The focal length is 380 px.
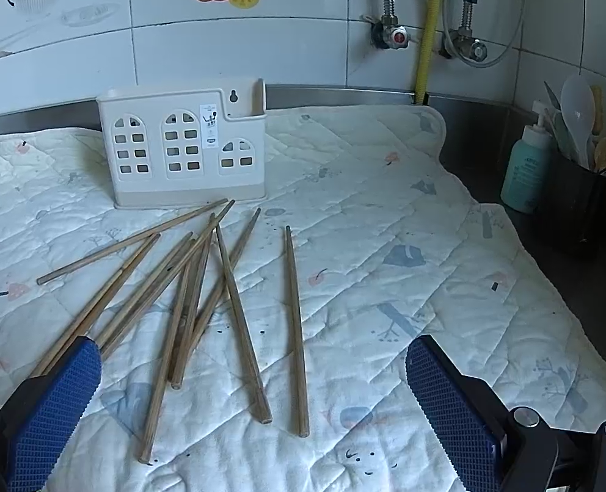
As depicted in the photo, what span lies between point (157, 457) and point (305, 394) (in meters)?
0.102

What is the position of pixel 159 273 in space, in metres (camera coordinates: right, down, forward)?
(-0.130, 0.026, 0.326)

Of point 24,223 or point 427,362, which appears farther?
point 24,223

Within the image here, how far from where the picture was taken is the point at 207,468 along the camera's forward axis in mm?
184

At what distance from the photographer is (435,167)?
0.580 meters

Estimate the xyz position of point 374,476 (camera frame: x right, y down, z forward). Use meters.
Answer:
(0.046, 0.132, 0.186)

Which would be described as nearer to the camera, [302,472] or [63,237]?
[302,472]

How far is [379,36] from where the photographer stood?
50.2cm

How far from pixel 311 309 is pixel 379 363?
0.073 metres

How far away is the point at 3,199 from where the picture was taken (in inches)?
17.19

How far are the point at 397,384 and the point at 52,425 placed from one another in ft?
0.733

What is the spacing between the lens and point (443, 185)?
1.700ft

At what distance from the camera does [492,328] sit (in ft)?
0.947

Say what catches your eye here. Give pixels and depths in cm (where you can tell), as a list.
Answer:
- holder (184, 149): 39.8 cm
- chopsticks (190, 289): 31.1 cm
- soap bottle (526, 167): 45.8 cm
- dark utensil pot (575, 198)

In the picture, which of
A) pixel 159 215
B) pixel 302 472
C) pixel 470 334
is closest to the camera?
pixel 302 472

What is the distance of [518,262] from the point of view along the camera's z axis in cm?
37.1

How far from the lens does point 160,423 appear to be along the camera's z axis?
0.673 feet

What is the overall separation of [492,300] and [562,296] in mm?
101
